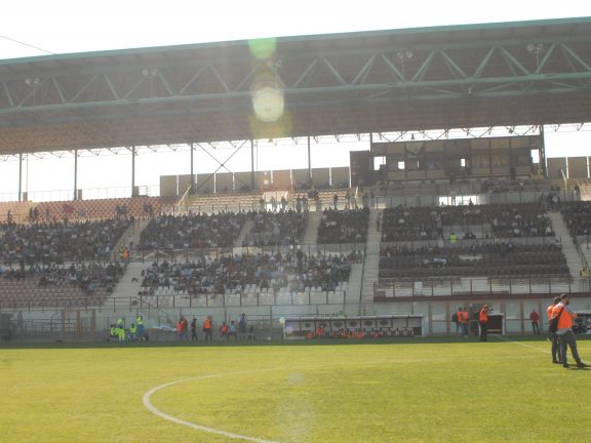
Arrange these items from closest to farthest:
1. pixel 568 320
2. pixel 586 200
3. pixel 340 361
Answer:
pixel 568 320 → pixel 340 361 → pixel 586 200

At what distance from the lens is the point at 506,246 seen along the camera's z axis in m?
49.9

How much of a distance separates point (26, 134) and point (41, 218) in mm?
7907

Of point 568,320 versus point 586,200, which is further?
point 586,200

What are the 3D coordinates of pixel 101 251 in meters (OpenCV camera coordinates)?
(-13.50, 2.10, 57.29)

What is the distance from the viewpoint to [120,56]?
4745 centimetres

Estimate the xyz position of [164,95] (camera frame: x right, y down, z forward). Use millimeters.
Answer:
(-8399, -8069, 52991)

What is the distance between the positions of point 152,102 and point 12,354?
20782 mm

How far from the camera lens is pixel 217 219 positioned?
60.3 m

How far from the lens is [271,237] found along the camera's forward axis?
5614 centimetres

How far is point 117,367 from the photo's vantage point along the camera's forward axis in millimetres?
22942

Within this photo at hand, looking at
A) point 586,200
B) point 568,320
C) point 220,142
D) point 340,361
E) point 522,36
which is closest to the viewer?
point 568,320

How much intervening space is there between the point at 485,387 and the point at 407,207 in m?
43.4

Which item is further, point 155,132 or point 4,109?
point 155,132

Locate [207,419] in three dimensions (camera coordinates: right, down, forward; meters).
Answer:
(-1.28, 2.90, 12.07)

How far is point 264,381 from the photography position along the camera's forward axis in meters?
17.6

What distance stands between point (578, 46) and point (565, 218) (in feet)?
38.1

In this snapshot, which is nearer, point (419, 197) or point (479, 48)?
point (479, 48)

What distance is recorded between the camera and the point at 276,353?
28839 millimetres

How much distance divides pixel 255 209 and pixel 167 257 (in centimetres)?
990

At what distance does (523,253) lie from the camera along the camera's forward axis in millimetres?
48869

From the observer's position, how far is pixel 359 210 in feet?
193

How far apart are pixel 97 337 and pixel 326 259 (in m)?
15.2
